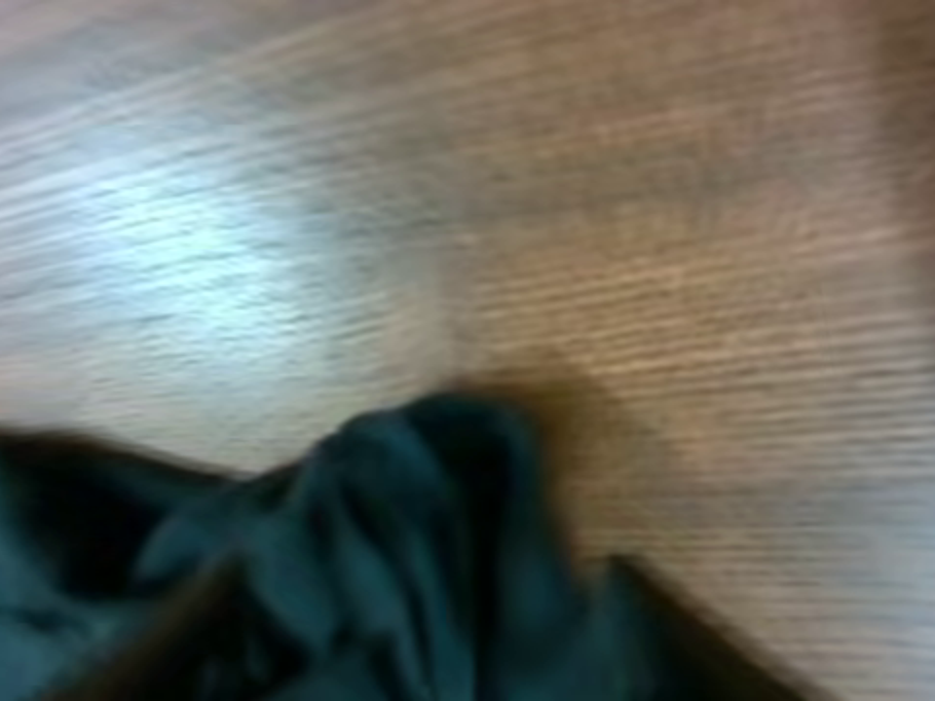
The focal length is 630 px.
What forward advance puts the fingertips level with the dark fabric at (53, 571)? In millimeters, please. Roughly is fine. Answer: 45
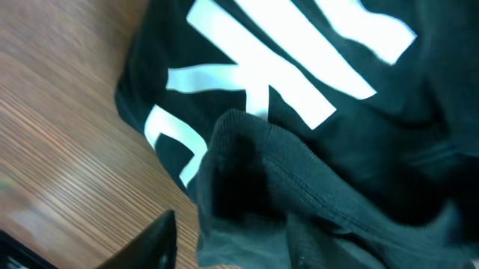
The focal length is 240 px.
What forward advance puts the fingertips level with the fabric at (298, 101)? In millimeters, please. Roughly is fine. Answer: 50
